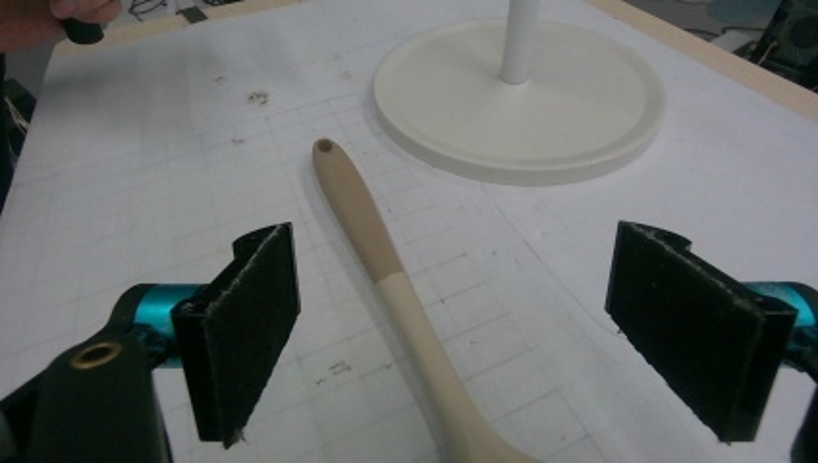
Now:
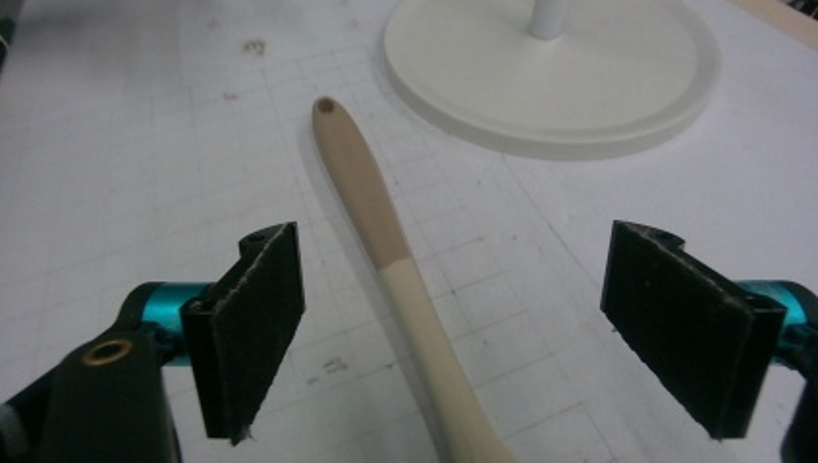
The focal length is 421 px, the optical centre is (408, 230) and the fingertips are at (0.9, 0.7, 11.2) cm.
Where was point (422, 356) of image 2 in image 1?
[418, 356]
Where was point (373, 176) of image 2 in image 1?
[368, 204]
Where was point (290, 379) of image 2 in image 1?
[300, 381]
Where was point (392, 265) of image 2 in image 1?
[388, 277]
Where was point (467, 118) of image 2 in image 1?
[449, 152]
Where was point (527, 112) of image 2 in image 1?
[501, 146]
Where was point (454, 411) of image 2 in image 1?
[446, 400]
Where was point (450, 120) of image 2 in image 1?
[434, 155]
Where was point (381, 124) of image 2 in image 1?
[373, 160]
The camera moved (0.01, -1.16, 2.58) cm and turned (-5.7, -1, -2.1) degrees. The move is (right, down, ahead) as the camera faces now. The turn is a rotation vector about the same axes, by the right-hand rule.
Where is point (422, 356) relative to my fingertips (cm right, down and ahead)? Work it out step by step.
In image 1: (418, 356)
Lens distortion: small
Corrected for the turn = (418, 356) rotated by (5.7, 1, 2.1) degrees = (421, 312)
Disparity in y = 312 - 356 = -44 px
Pixels from centre = 312 - 230 = 82 px
Depth = (focal length · move down - pixels from centre · move ahead) / disparity = (421 · (-1.16) - 82 · 2.58) / (-44) = (-488.36 - 211.56) / (-44) = -699.92 / (-44) = 15.9 cm
Right of the camera = (x - centre x) · depth / focal length = (422 - 408) · 15.9 / 421 = 0.5 cm
Down from the camera = (y - centre y) · depth / focal length = (356 - 230) · 15.9 / 421 = 4.8 cm
Offset = (right, down, depth) - fingertips = (0.5, 4.8, 15.9) - (0.9, 0.7, 11.2) = (-0.4, 4.1, 4.7) cm
Between the fingers? no
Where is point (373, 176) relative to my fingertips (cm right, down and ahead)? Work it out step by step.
In image 1: (368, 204)
Lens distortion: small
Corrected for the turn = (368, 204) rotated by (5.7, 1, 2.1) degrees = (377, 160)
Disparity in y = 160 - 176 = -16 px
Pixels from centre = 160 - 230 = -70 px
Depth = (focal length · move down - pixels from centre · move ahead) / disparity = (421 · (-1.16) - (-70) · 2.58) / (-16) = (-488.36 - (-180.6)) / (-16) = -307.76 / (-16) = 19.2 cm
Right of the camera = (x - centre x) · depth / focal length = (373 - 408) · 19.2 / 421 = -1.6 cm
Down from the camera = (y - centre y) · depth / focal length = (176 - 230) · 19.2 / 421 = -2.5 cm
Offset = (right, down, depth) - fingertips = (-1.6, -2.5, 19.2) - (0.9, 0.7, 11.2) = (-2.5, -3.2, 8.0) cm
Between the fingers? no
